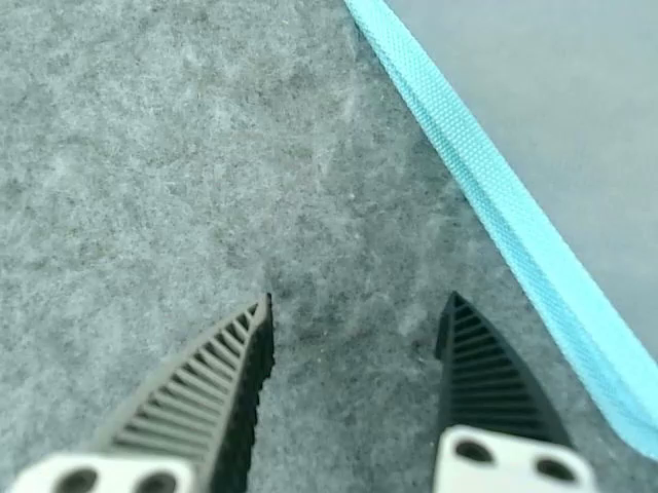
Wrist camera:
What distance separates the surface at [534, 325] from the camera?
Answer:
13.8 cm
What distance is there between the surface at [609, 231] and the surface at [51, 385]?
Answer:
18.0 cm
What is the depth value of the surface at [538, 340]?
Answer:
13.7 cm
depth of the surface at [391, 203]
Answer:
15.1 cm
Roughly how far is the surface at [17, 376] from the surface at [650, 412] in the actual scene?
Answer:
19.3 cm
